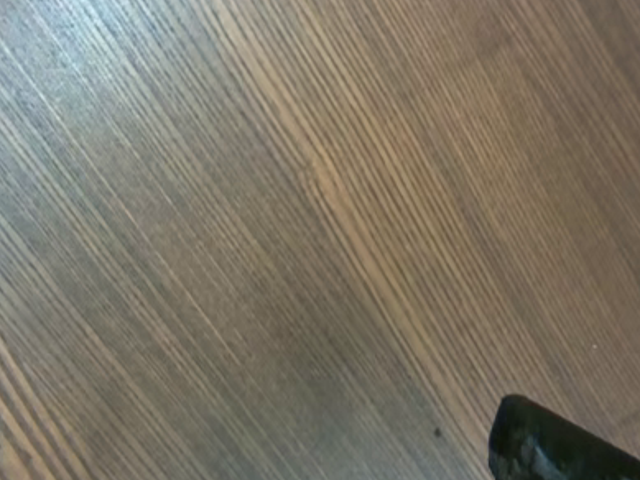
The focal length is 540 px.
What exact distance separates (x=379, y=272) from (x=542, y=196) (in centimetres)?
7.4

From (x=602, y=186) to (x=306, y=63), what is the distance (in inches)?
5.19

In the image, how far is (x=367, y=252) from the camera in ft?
0.69

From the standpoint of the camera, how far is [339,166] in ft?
0.67

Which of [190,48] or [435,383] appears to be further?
[435,383]

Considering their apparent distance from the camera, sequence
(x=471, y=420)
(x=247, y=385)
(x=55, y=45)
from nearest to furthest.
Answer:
(x=55, y=45) → (x=247, y=385) → (x=471, y=420)

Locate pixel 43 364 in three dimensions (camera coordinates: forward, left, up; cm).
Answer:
(18.1, 9.9, -4.5)

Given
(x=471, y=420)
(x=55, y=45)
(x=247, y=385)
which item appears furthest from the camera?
(x=471, y=420)

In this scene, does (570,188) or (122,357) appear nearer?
(122,357)

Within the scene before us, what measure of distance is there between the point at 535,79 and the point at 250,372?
0.16 metres

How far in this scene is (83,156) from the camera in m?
0.18

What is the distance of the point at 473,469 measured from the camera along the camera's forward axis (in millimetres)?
228

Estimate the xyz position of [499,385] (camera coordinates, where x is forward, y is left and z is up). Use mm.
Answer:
(228, -71, -59)

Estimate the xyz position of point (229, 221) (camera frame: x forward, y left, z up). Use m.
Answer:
(0.195, 0.034, 0.007)

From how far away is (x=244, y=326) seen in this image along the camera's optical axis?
7.83 inches

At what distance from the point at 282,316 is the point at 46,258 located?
88 mm

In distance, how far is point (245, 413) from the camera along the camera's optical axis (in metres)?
0.20

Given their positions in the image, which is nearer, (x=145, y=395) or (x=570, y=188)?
(x=145, y=395)

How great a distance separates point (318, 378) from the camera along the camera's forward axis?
20.8cm

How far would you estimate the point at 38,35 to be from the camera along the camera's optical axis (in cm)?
17.2

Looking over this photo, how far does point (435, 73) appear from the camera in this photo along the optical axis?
212 millimetres

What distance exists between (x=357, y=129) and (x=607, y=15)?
0.375 ft
